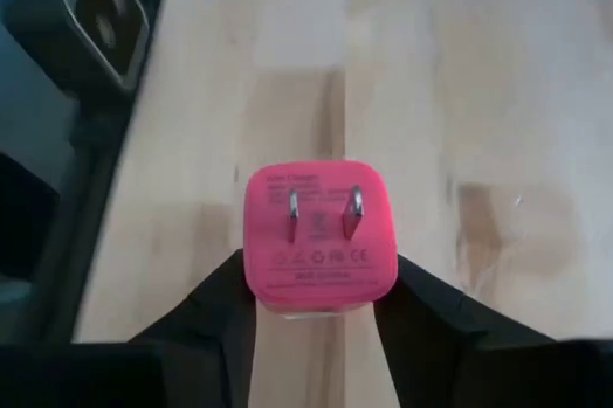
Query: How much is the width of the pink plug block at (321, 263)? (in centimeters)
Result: Somewhere near 3.4 centimeters.
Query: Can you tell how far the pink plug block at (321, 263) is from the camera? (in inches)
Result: Its depth is about 3.3 inches.
